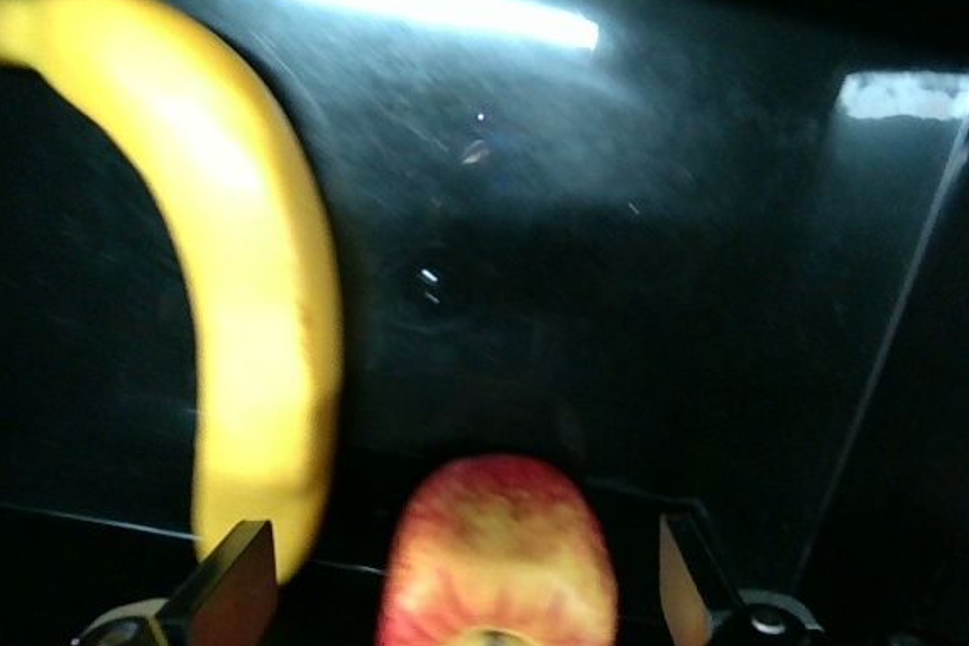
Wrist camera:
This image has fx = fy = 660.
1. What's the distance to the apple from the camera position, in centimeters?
16.7 cm
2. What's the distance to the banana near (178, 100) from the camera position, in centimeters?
16.4 cm
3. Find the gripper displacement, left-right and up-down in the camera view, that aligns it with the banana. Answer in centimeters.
7.4 cm left / 10.8 cm up
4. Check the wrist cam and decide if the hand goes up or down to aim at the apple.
down
